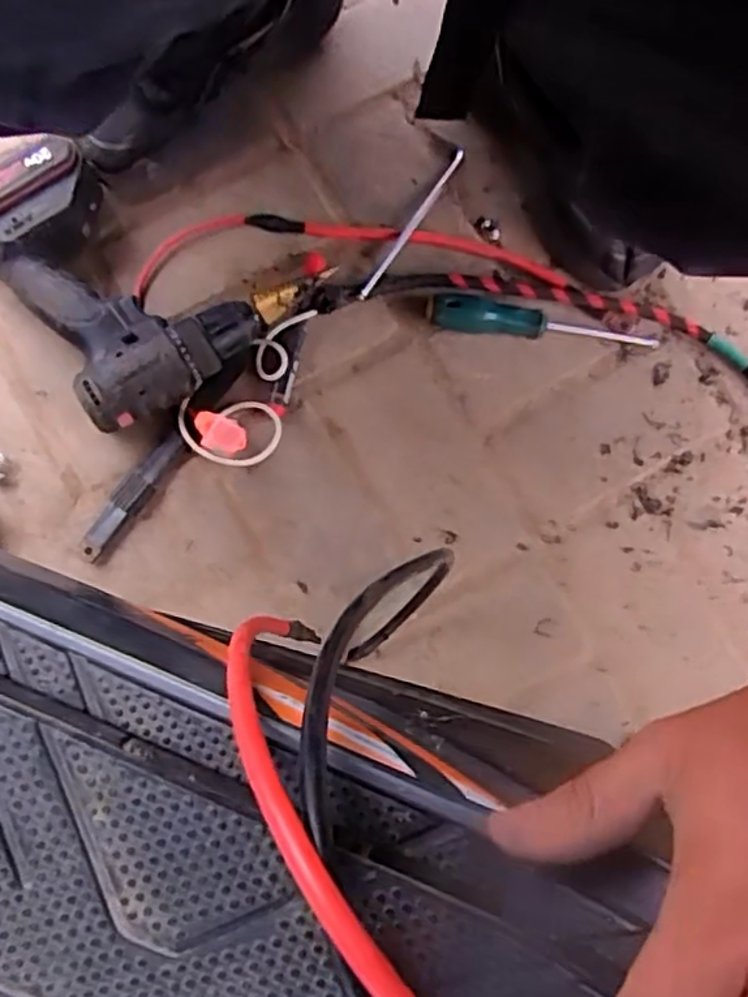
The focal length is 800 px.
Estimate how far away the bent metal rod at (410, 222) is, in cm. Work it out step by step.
Edges: (464, 149), (358, 300)
Real span ≈ 15.6 cm
Apparent span = √((464 - 358)² + (300 - 149)²) = 184 px
Distance from the camera = focal length · real span / apparent span = 800 · 15.6 / 184 = 67.8 cm
